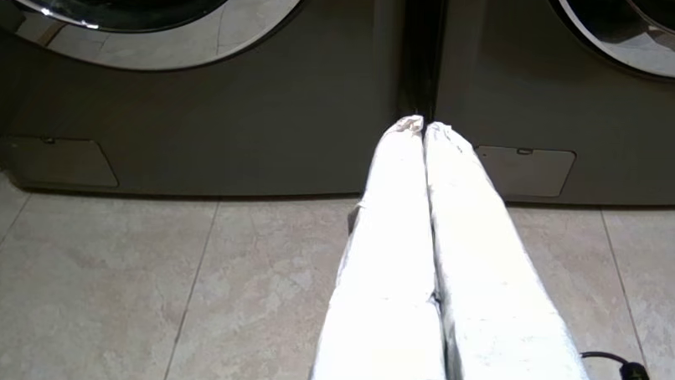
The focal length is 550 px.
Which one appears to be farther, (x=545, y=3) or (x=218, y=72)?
(x=218, y=72)

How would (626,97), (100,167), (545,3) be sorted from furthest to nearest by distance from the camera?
(100,167), (626,97), (545,3)

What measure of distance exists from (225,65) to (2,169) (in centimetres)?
48.5

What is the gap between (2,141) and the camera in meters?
0.89

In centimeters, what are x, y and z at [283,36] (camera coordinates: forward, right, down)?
(70.1, -6.7, -19.7)

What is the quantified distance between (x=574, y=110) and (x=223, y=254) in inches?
22.82

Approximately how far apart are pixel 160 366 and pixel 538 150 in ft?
2.07

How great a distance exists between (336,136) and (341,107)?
60mm

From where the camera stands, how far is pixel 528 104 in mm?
758

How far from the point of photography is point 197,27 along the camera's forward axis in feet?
2.18

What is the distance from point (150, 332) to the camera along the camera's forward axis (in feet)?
2.68

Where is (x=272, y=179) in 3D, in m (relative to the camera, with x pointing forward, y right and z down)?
(0.918, -0.104, -0.019)

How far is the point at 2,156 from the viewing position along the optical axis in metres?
0.92

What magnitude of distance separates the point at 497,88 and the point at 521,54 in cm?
6.2

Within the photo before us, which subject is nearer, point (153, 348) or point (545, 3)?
point (545, 3)

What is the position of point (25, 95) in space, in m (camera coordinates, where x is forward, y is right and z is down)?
(0.803, -0.439, -0.136)

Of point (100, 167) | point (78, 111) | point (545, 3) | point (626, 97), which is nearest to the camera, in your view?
point (545, 3)

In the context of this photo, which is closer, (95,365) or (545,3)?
(545,3)

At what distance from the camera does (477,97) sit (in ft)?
2.50

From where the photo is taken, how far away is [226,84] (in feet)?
2.51

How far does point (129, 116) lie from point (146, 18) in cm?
18.9

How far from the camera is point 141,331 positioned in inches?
32.28

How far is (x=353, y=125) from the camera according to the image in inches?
32.62
